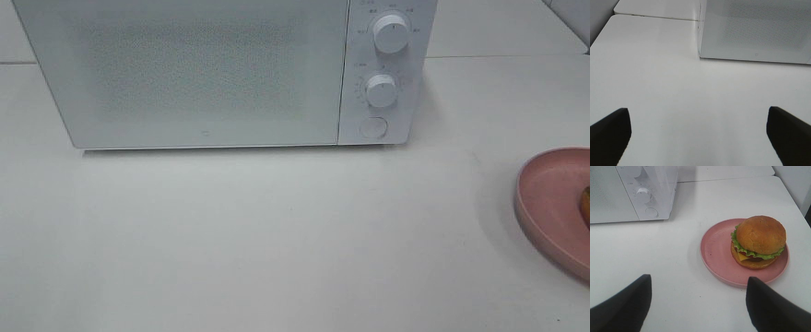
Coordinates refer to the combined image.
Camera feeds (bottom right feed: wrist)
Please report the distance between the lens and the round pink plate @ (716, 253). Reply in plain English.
Around 0.437 m.

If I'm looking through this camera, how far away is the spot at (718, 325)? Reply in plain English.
Depth: 0.326 m.

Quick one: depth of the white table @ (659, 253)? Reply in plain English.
That's 0.461 m.

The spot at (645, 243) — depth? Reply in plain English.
Maybe 0.491 m.

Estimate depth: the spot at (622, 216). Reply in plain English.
About 0.524 m.

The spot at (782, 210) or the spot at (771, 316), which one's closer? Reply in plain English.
The spot at (771, 316) is in front.

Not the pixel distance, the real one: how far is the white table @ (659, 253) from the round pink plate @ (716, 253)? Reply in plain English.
I'd say 0.153 m.

